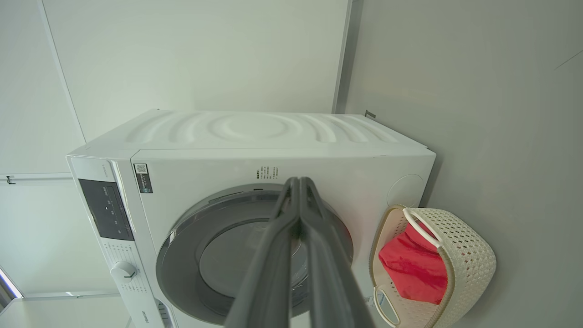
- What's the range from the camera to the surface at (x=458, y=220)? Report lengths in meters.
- 0.501m
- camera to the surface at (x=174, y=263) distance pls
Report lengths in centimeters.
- 51.0cm
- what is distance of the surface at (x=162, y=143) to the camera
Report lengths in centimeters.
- 52.1cm
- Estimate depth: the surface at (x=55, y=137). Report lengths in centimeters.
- 96.6cm
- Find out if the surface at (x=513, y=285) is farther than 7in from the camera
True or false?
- true
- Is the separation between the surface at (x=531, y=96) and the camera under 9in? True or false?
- false
